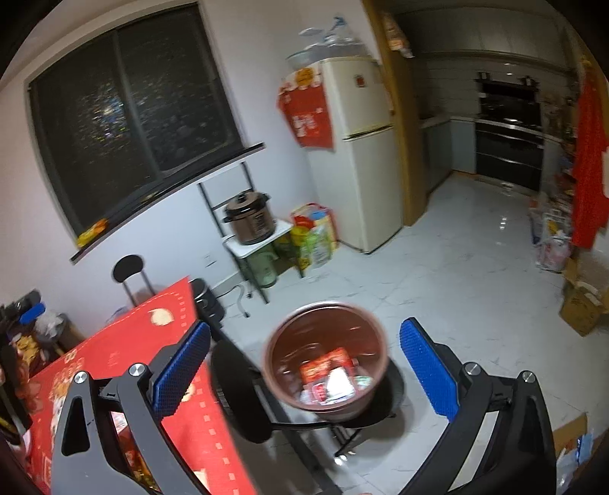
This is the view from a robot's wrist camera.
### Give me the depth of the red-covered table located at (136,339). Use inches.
It's about 21.1 inches away.

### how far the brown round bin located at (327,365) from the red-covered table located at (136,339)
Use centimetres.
About 56.0 centimetres, straight-line.

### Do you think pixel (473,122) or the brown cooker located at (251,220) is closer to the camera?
That would be the brown cooker located at (251,220).

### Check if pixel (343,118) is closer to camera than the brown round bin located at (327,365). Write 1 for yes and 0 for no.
0

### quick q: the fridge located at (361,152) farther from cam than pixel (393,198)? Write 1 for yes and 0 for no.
0

